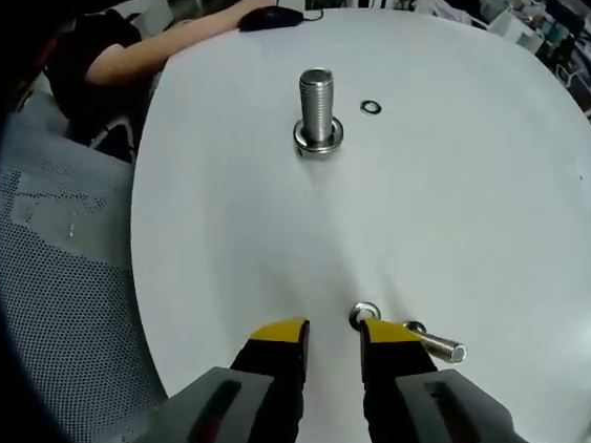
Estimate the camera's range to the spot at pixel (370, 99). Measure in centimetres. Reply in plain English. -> Approximately 18.0 cm.
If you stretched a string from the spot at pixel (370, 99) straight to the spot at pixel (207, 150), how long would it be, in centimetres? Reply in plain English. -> Just about 15.8 cm.
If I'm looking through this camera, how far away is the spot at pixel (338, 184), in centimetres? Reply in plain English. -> Roughly 15.4 cm.
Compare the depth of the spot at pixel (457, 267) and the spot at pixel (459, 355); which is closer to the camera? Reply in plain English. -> The spot at pixel (459, 355), by the look of it.
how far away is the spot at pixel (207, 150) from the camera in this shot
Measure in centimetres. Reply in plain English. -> I'd estimate 18.2 cm.
